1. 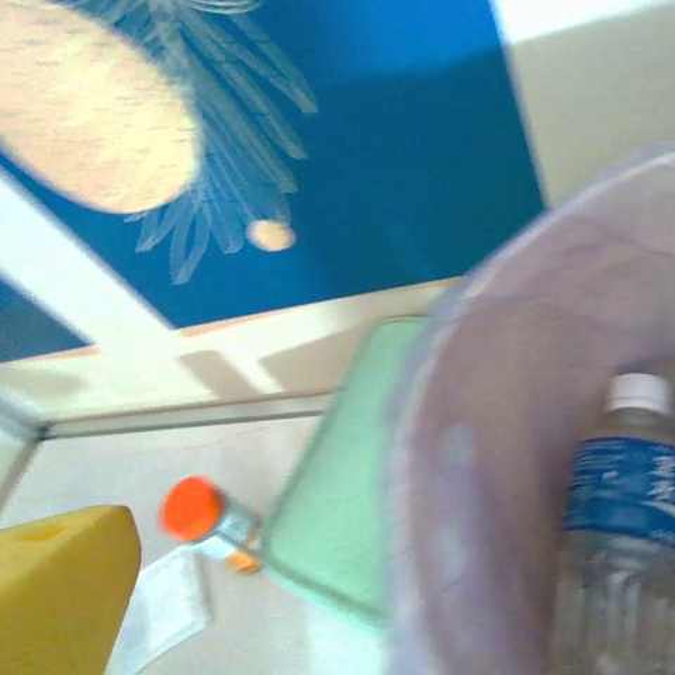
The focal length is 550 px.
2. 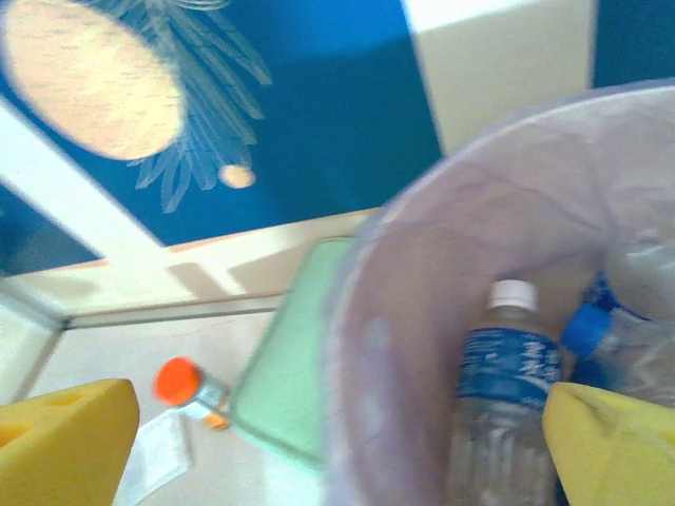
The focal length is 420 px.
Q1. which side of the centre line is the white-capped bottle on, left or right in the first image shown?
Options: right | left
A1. right

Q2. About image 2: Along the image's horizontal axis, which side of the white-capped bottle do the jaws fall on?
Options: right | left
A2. left

